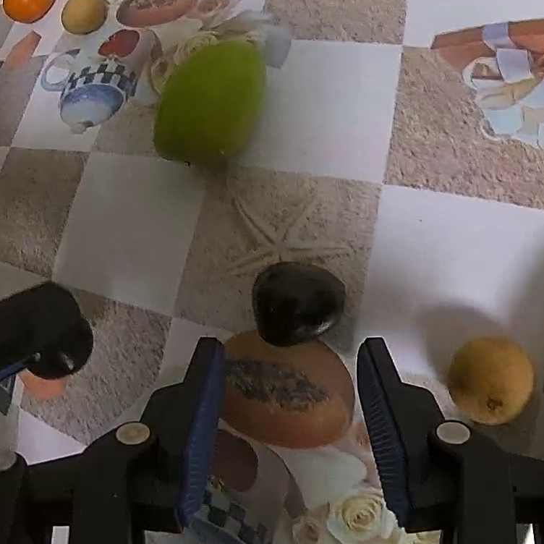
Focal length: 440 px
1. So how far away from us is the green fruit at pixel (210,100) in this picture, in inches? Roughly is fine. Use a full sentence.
The green fruit at pixel (210,100) appears at a camera distance of 6 in.
